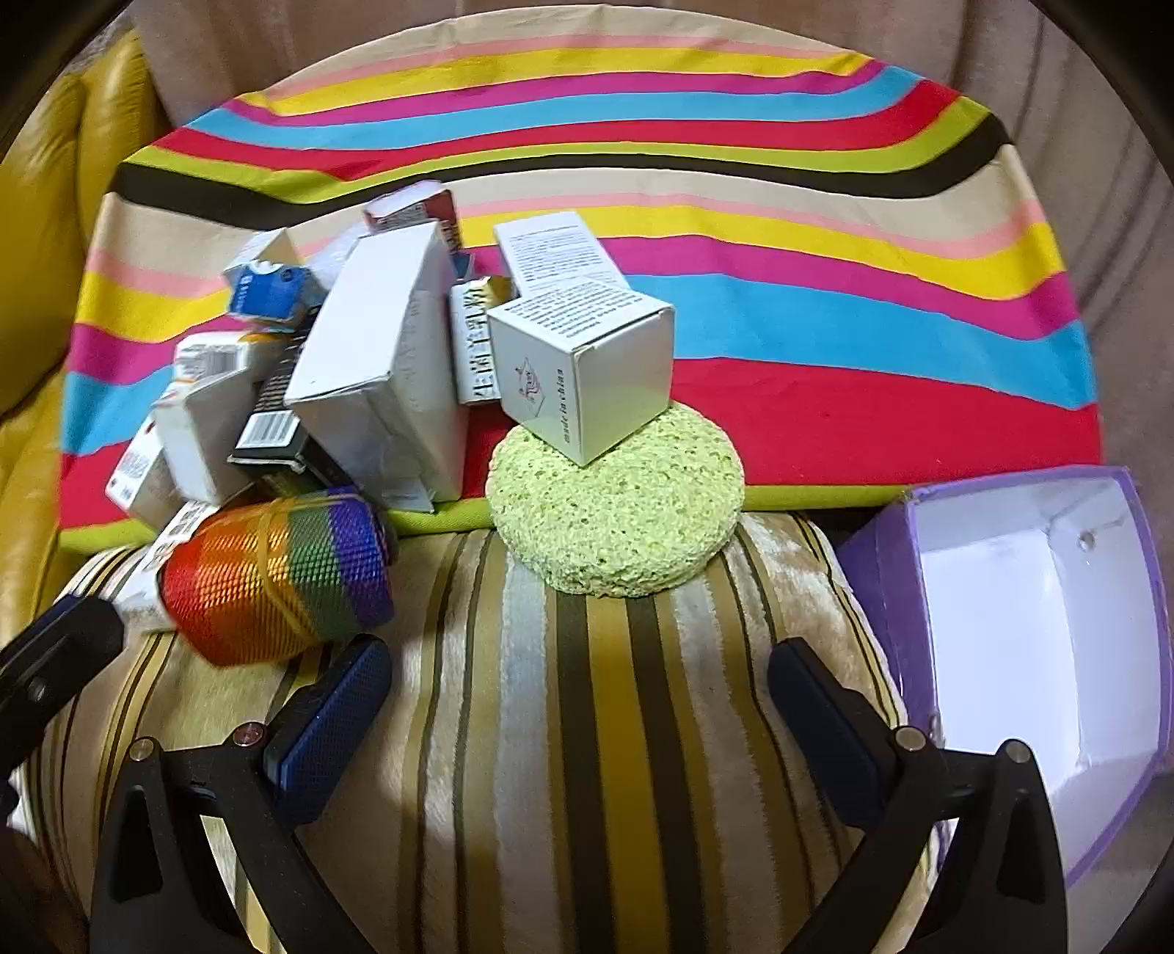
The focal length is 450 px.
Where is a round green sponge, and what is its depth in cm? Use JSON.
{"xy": [633, 521], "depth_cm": 11.8}
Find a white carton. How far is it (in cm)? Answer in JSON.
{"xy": [585, 352], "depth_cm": 10.4}
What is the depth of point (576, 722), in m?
0.087
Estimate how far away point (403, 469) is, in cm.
13.1
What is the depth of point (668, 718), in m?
0.087
